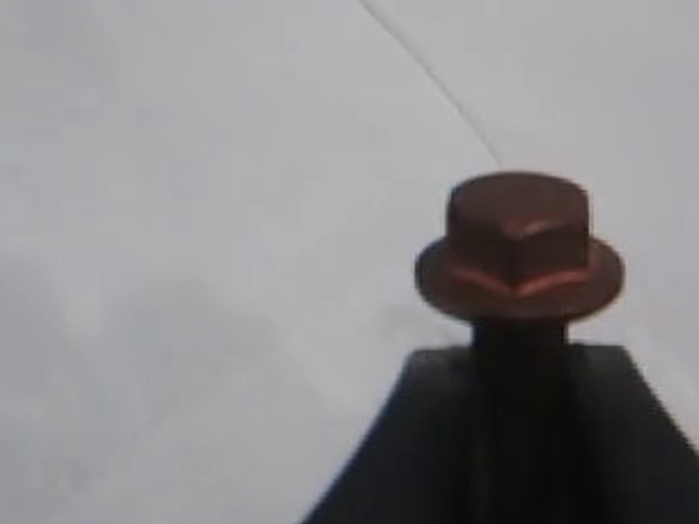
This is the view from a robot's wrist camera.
Operator: What depth does the camera see pixel <296, 481> at?
Robot: approximately 486 millimeters
Operator: What depth does the camera see pixel <638, 445> at?
Robot: approximately 93 millimeters
Operator: What depth does the camera see pixel <260, 216> at?
Robot: approximately 571 millimeters
Operator: What depth does the camera see pixel <654, 172> at?
Robot: approximately 697 millimeters
Operator: What depth does the camera see pixel <679, 245> at?
Robot: approximately 705 millimeters
